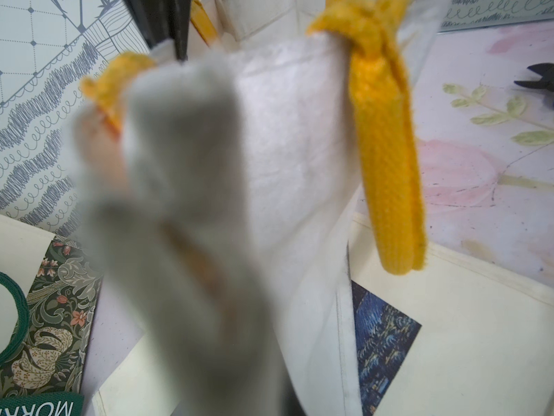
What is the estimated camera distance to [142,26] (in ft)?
0.267

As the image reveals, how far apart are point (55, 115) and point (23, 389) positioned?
401 mm

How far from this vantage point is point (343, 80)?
0.061 m

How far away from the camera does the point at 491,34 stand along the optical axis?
1.159ft

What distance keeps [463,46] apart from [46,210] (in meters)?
0.759

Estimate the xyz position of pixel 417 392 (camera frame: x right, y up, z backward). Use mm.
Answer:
(100, -124, -183)

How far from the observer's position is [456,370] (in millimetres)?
180

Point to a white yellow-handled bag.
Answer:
[286, 144]

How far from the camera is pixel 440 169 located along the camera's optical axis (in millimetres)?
282

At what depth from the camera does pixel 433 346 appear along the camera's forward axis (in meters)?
0.192

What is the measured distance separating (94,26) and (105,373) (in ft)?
1.781

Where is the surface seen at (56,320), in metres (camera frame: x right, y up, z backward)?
(-0.349, -0.168, -0.340)

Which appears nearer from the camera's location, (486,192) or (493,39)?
(486,192)

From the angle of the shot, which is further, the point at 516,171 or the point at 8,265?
the point at 8,265

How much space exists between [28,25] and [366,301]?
0.606 metres

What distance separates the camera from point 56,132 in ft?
1.288

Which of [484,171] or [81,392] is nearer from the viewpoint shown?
[484,171]

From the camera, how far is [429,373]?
0.185m
